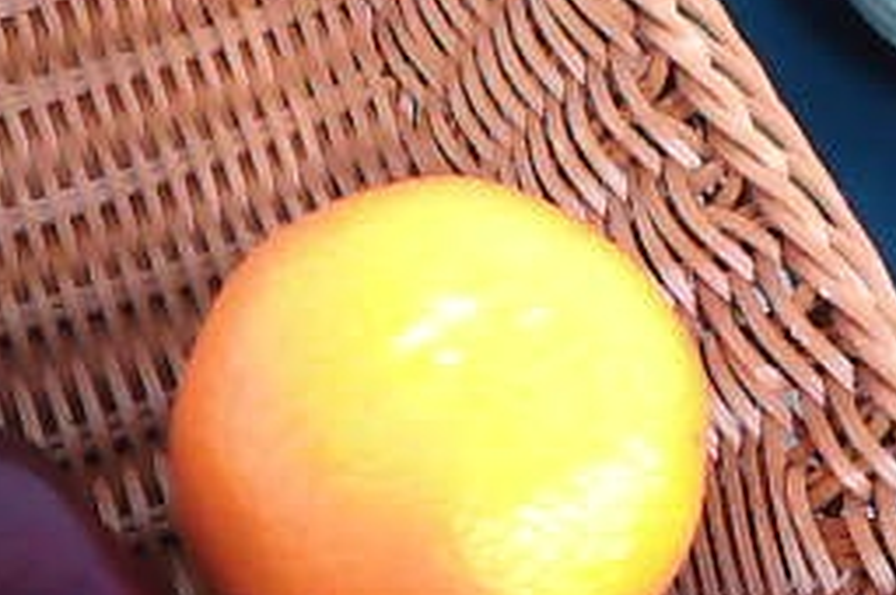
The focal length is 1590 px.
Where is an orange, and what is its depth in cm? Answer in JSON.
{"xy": [435, 439], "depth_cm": 20.5}
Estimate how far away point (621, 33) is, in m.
0.252
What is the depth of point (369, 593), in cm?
20.5
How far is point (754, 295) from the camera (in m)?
0.236
